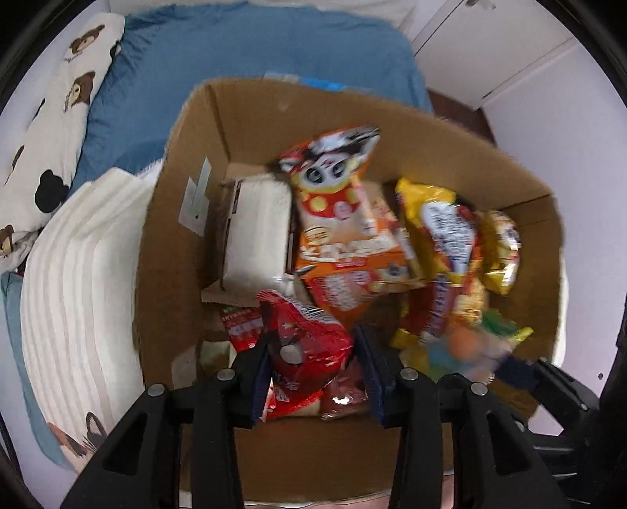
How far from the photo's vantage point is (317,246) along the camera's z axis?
0.17 m

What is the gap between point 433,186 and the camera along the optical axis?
200 millimetres

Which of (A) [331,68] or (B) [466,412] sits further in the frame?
(A) [331,68]

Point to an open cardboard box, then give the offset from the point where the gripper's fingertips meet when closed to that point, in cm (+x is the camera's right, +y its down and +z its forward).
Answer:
(173,251), offset (-7.6, -4.3, -1.5)

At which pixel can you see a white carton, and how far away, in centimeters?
[255, 235], 16.3 centimeters

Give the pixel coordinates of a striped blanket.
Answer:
(75, 274)

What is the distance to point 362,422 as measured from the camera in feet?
0.62

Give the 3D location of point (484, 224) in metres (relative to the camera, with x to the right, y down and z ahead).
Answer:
(0.172, -0.041, 0.195)

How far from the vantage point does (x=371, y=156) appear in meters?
0.17

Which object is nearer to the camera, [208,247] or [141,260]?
[141,260]

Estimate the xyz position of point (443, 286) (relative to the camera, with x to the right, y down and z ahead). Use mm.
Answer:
(110, 18, 182)

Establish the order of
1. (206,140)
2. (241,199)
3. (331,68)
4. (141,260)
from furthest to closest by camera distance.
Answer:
(331,68), (241,199), (206,140), (141,260)

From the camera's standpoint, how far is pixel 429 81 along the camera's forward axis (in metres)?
1.25

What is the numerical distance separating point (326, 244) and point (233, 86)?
0.395 ft

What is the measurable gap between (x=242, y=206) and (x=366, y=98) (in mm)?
111

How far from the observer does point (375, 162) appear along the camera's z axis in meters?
0.18

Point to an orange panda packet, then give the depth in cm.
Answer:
(345, 219), 15.5 cm

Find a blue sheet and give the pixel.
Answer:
(251, 51)

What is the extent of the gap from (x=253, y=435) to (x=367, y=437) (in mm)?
98

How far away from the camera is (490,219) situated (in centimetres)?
18.3

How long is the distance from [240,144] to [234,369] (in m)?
0.15

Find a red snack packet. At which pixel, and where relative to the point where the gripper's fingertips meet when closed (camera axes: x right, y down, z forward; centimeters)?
(306, 337), offset (-0.3, -0.5, -3.4)

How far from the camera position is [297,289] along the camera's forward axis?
0.19 meters
